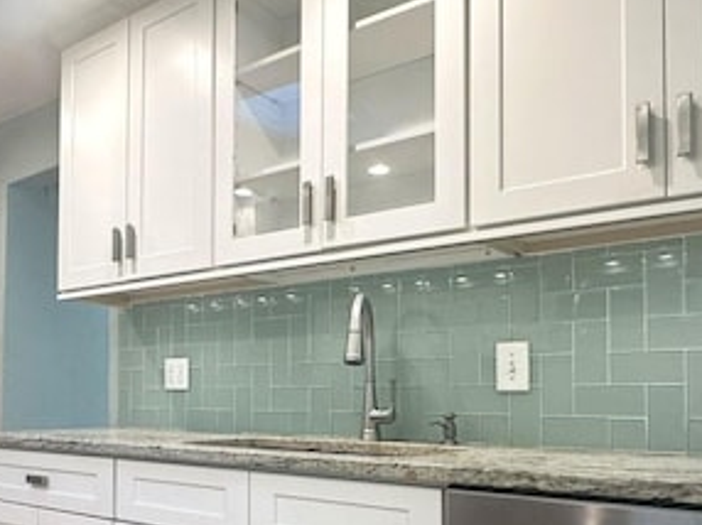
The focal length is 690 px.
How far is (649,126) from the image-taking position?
149 cm

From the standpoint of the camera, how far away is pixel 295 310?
2.19m

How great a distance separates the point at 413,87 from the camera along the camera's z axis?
1.82 m

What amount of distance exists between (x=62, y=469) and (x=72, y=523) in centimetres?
15

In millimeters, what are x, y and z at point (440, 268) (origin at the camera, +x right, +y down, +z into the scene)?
(222, 32, 1960)

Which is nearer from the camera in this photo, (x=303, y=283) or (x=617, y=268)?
(x=617, y=268)

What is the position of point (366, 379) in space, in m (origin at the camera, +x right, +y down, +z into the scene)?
(0.03, 0.33, 1.92)

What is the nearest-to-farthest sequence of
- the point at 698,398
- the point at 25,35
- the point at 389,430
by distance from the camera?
the point at 698,398 < the point at 389,430 < the point at 25,35

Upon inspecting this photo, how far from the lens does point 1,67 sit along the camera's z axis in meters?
2.77

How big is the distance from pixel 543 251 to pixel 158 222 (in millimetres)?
1123

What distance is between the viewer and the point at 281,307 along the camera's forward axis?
2224 mm

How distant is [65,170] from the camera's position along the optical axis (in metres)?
2.43

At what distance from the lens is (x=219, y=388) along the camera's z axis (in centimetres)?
230

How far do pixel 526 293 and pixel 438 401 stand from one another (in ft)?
1.16

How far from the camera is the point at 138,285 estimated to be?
220cm

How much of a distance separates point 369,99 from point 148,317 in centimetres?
121

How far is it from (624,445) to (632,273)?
388 mm

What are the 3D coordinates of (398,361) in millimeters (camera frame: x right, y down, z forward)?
(119, 288, 1963)

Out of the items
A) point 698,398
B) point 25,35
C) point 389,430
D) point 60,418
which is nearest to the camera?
point 698,398

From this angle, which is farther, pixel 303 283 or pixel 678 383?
pixel 303 283

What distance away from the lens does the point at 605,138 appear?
154 cm

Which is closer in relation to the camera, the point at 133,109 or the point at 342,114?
the point at 342,114

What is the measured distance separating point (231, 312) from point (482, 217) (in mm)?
1015
